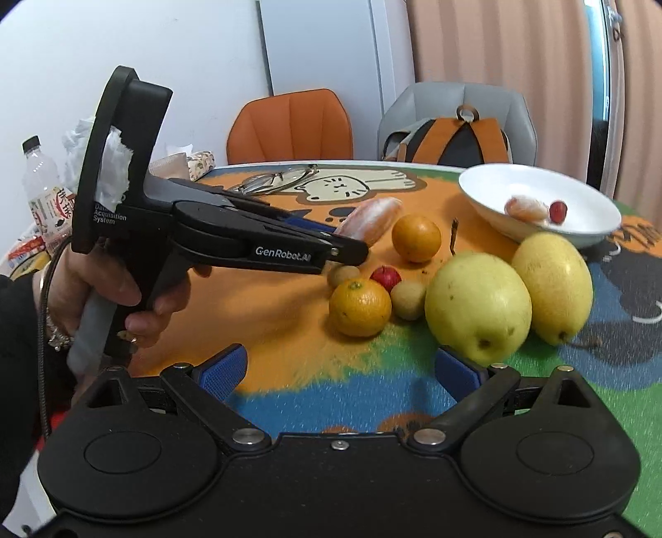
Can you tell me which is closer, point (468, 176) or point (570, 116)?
point (468, 176)

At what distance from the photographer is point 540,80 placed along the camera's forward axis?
99.1 cm

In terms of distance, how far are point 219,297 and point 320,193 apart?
0.240 meters

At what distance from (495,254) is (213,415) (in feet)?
0.893

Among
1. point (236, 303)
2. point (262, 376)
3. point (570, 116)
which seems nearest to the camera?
point (262, 376)

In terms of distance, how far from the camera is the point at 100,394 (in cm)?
6.1

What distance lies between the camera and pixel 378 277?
0.221 m

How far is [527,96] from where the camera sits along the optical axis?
3.521 ft

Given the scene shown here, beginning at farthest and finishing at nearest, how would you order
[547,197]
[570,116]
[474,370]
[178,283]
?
[570,116], [547,197], [178,283], [474,370]

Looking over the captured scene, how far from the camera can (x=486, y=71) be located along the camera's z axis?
3.627ft

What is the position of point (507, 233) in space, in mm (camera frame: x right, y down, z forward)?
(163, -39, 268)

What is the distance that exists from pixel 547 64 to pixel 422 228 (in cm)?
145.6

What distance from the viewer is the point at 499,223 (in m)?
0.262

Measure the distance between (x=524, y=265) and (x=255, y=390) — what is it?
18.5cm

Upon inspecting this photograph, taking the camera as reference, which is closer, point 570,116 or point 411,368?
point 411,368

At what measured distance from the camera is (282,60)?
3.422 feet

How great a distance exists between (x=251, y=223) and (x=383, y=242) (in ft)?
0.586

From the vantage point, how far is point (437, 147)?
703mm

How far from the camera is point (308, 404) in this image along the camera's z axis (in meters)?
0.164

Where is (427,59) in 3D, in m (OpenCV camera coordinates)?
(0.425, -1.034, 1.187)

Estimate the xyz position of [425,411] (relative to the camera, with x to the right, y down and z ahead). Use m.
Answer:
(0.047, 0.075, 0.151)

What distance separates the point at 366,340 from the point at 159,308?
131 millimetres
